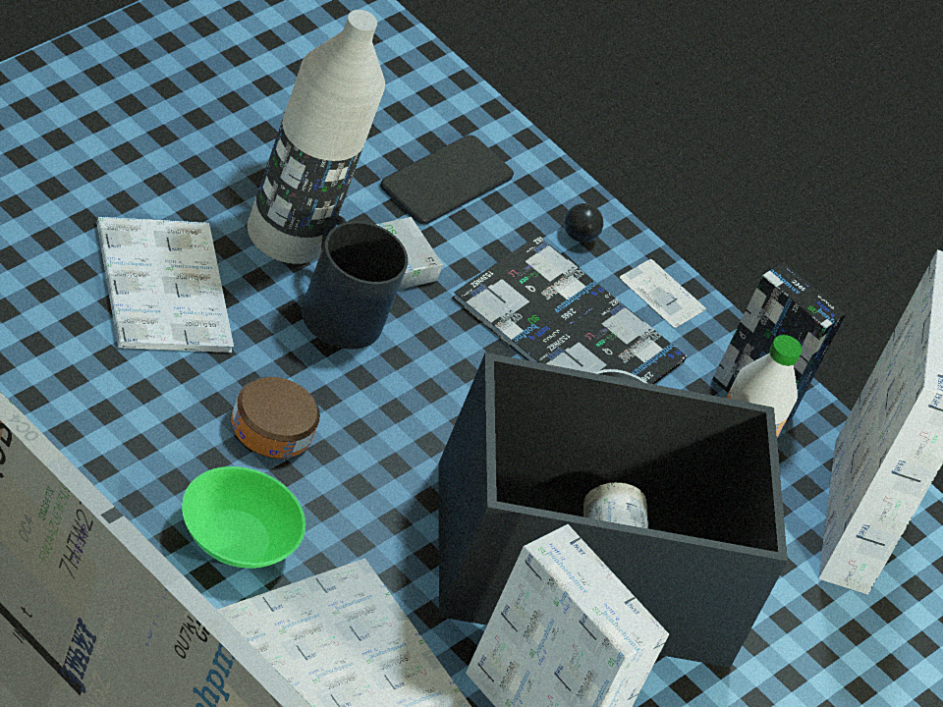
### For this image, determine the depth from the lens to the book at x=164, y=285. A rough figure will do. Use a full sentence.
The book at x=164, y=285 appears at a camera distance of 3.8m.

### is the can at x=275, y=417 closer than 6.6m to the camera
Yes

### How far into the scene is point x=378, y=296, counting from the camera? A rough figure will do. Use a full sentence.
Looking through the camera, point x=378, y=296 is about 3.8m away.

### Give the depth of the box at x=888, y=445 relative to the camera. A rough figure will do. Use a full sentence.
Seen from the camera, the box at x=888, y=445 lies at a depth of 3.7m.

